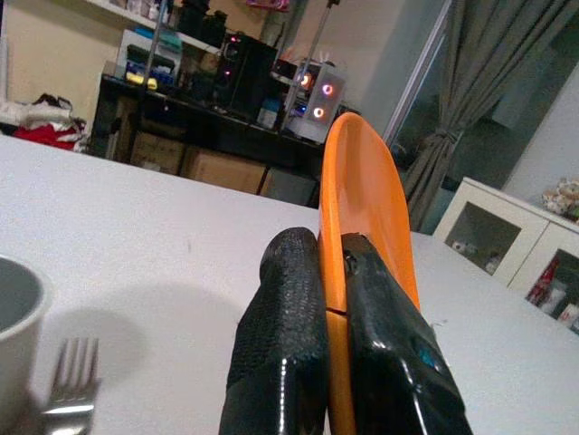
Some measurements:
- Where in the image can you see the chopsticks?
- I can't tell, because I don't see any chopsticks.
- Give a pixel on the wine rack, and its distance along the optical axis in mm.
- I can't find the wine rack in this picture.
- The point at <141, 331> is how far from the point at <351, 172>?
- Taking depth into account, the point at <351, 172> and the point at <141, 331> are 240 millimetres apart.
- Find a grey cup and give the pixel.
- <16, 340>
